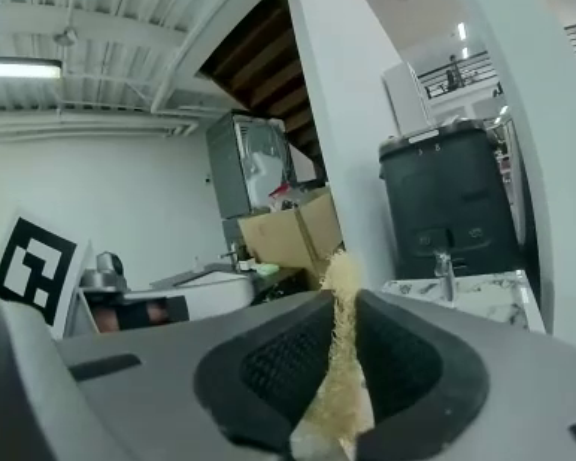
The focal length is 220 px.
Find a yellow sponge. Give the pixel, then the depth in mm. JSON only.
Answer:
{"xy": [340, 379], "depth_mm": 114}

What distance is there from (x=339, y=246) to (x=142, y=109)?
3168mm

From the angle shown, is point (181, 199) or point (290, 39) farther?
point (181, 199)

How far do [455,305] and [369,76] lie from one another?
5.739 ft

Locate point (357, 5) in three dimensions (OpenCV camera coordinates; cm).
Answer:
(62.4, -243.8, 161.6)

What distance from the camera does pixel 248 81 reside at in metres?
2.08

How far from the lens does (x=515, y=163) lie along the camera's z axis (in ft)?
2.52

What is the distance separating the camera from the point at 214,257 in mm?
3493

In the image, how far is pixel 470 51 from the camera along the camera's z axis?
118.54 inches

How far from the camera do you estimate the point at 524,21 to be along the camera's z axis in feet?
0.70

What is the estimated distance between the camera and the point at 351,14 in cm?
144.1

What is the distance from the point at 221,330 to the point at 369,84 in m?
1.89

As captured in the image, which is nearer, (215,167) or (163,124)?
(215,167)

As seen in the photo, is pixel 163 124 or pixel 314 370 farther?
pixel 163 124

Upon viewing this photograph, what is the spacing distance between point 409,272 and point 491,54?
100.3 cm

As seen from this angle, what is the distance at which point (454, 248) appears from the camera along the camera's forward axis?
812mm

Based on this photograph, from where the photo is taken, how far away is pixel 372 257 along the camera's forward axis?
45.03 inches

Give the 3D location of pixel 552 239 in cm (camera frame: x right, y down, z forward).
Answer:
(69.0, 7.3, 35.6)
